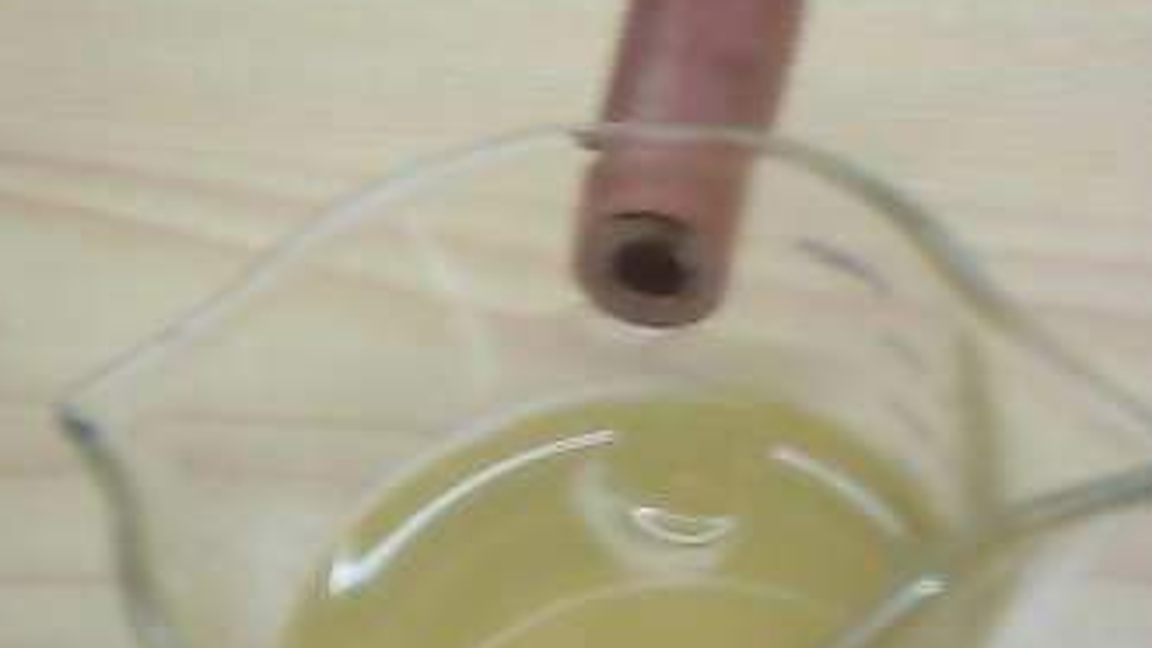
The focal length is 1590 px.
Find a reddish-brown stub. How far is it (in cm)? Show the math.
Position in the image: (688, 106)
Endpoints: (604, 96), (756, 140)
Size in the image = sqrt((756 - 604)^2 + (140 - 96)^2) = 158 px
Physical size: about 1.5 cm
Depth = focal length * physical size / size in the image = 1590 * 1.5 / 158 = 15.1 cm
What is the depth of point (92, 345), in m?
0.207
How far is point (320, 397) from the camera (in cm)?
19.1
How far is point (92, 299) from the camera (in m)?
0.214
